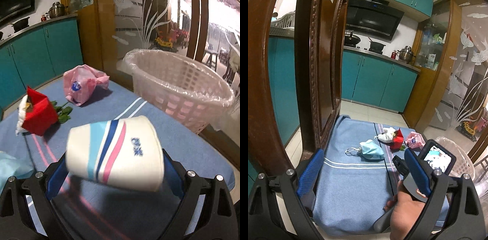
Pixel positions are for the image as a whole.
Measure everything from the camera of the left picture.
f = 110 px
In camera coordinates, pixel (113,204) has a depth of 93 mm.
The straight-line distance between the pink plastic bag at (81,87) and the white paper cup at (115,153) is 127 mm.
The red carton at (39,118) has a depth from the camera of 128 mm.
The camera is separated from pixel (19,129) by 140 mm.
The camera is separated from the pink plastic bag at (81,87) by 166 mm.
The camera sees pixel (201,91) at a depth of 285 mm.
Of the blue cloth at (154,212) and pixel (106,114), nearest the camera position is the blue cloth at (154,212).
